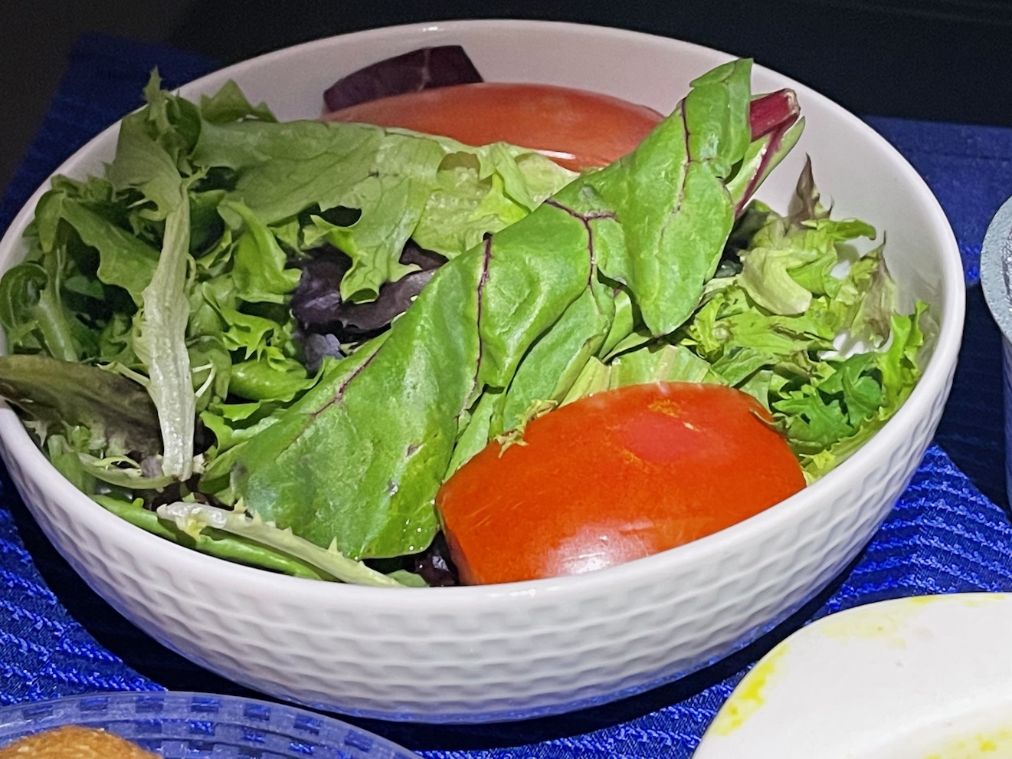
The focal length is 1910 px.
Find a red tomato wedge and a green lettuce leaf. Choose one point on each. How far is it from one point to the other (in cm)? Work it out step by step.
Red tomato wedge: pixel (615, 482), depth ≈ 26.6 cm
Green lettuce leaf: pixel (491, 333), depth ≈ 28.1 cm
Gap in the image plane ≈ 2.7 cm
Depth gap = 28.1 − 26.6 = 1.5 cm
Straight-line distance = √(gap in the image plane² + depth gap²) = √(2.7² + 1.5²) = 3.1 cm
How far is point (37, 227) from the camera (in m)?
0.295
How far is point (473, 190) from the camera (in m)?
0.311
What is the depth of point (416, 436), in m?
0.275
